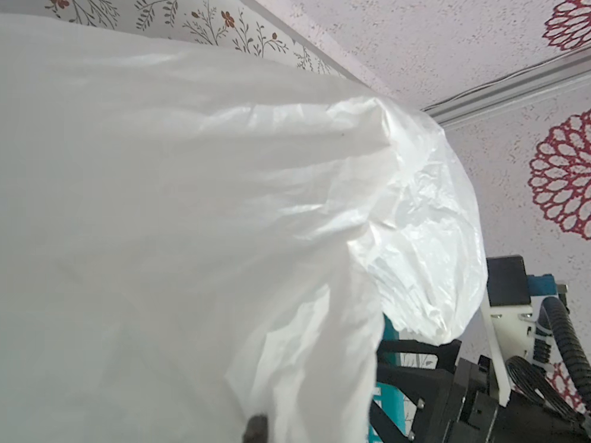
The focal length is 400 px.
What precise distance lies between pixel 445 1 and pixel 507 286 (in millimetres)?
456

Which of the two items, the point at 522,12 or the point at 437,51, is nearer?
the point at 522,12

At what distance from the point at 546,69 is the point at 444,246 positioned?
739mm

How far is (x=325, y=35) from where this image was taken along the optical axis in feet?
2.024

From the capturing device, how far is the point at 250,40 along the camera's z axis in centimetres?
46.7

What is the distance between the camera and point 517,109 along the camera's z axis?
77.8 centimetres

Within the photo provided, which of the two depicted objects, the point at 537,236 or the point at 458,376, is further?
the point at 537,236

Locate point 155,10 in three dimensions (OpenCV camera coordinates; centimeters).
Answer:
(-13.4, -18.8, 36.7)

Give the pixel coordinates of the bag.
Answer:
(112, 257)

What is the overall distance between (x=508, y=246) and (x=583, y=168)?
172 millimetres

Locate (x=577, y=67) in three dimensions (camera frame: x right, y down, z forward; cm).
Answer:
(48.5, -25.0, 70.0)

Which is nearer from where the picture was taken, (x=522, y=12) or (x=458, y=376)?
(x=458, y=376)

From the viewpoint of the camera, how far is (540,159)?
74.5 cm

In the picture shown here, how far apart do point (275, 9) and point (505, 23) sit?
0.363 meters

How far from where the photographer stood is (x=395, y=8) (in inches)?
22.75

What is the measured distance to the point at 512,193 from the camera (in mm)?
767

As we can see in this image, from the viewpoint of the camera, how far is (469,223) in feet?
0.550

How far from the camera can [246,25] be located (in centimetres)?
46.7
